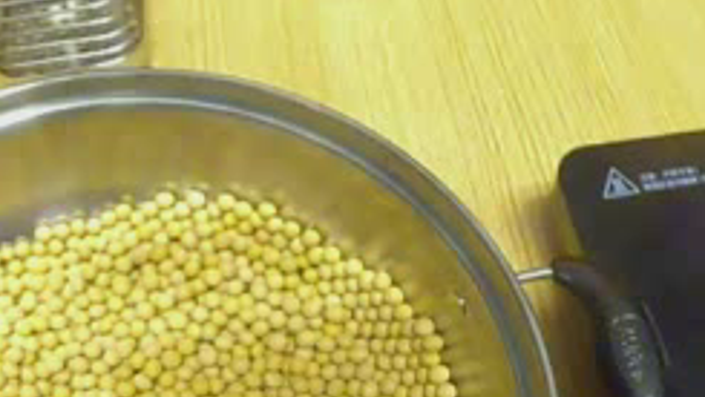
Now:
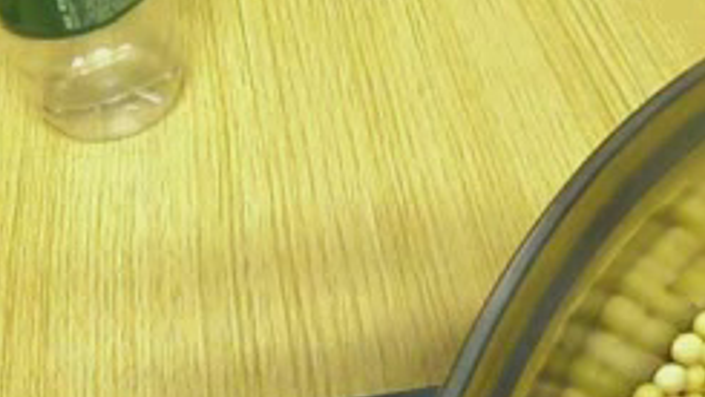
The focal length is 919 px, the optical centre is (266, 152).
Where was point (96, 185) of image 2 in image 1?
[349, 27]
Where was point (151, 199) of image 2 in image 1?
[383, 38]
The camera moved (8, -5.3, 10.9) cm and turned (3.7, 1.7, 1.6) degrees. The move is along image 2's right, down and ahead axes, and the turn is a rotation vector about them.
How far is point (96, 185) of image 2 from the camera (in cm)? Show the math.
In image 1: (349, 27)
Lens distortion: too large to triangulate
Depth by eye ~ 32.6 cm
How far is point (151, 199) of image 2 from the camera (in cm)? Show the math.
In image 1: (383, 38)
Lens distortion: too large to triangulate
Depth by eye ~ 31.8 cm
